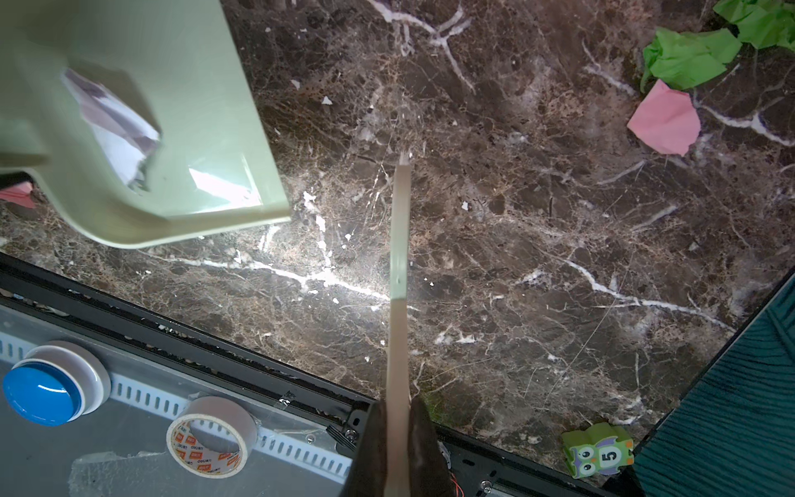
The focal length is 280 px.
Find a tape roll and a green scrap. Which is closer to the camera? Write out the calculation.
Tape roll: pixel (219, 411), depth ≈ 31.0 cm
Green scrap: pixel (685, 59), depth ≈ 20.7 cm
Depths: 20.7 < 31.0
Answer: green scrap
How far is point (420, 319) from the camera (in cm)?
29.6
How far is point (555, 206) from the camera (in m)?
0.260
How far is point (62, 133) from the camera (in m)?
0.164
